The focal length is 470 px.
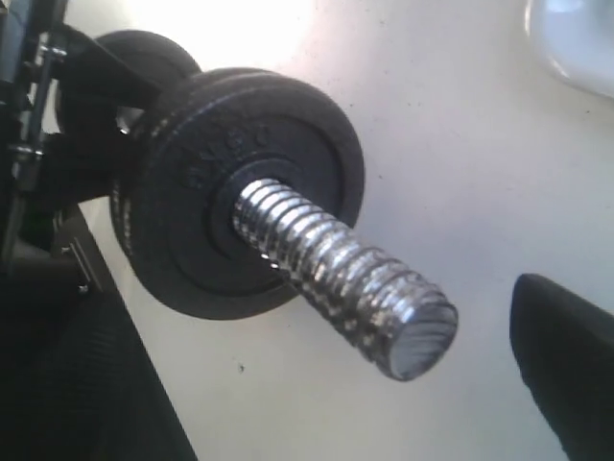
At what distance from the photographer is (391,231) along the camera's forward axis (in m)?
0.215

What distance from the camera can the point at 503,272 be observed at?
176 mm

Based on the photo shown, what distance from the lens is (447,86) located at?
0.679 feet

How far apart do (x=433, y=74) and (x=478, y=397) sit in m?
0.135

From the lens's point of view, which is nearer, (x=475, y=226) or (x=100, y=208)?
(x=475, y=226)

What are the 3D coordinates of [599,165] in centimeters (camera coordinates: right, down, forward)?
(9.9, -1.5, 16.1)

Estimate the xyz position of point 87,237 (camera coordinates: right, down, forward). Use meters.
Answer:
(-0.224, 0.029, 0.490)

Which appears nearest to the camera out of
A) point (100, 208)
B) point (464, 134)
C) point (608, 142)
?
point (608, 142)

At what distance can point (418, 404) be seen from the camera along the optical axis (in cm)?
19.2

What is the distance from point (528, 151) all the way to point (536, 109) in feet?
0.052

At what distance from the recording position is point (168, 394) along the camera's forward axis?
1.090 feet

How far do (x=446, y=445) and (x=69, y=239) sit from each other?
1.426ft

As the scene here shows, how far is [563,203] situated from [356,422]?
127 millimetres

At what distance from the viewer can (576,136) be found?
16.7cm

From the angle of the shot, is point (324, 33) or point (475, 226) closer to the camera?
point (475, 226)

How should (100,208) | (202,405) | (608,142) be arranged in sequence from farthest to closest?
1. (100,208)
2. (202,405)
3. (608,142)

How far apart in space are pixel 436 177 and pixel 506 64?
51 millimetres

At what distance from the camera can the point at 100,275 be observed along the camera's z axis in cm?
44.8

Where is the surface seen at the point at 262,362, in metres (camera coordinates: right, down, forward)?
(-0.024, 0.086, 0.265)

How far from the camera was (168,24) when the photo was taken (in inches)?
17.25

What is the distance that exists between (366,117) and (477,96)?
0.190 ft

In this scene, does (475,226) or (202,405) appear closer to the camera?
(475,226)

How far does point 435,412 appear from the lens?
0.611ft
